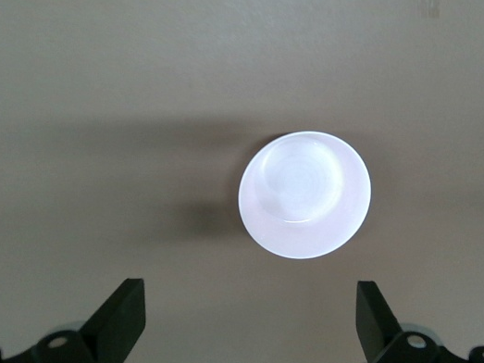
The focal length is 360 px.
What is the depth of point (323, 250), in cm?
35.9
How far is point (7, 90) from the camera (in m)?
0.31
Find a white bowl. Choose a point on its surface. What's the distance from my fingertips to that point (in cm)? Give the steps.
Where the fingertips would meet: at (252, 286), depth ≈ 16.4 cm
White bowl: at (305, 184), depth ≈ 36.7 cm
Ahead = object depth − fingertip depth = 36.7 − 16.4 = 20.3 cm
Right of the fingertips ≈ 4.2 cm
Down from the fingertips ≈ -2.8 cm
Distance = √(ahead² + right² + down²) = √(20.3² + 4.2² + (-2.8)²) = 20.9 cm
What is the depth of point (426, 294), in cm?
41.9
